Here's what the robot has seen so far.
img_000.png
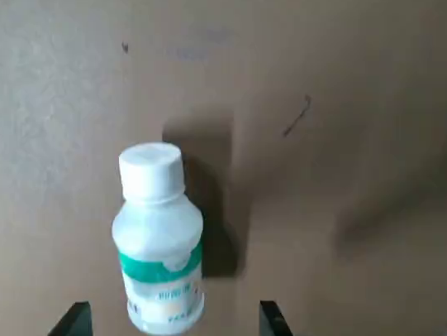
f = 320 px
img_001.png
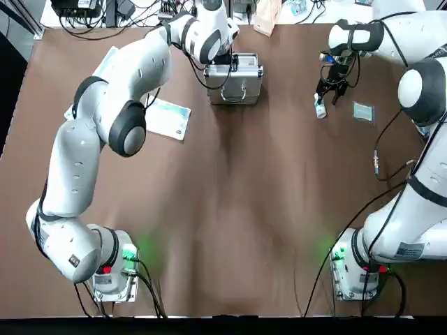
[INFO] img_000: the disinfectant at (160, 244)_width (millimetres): 43
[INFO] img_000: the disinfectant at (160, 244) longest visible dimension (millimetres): 104
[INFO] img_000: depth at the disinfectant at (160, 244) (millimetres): 148
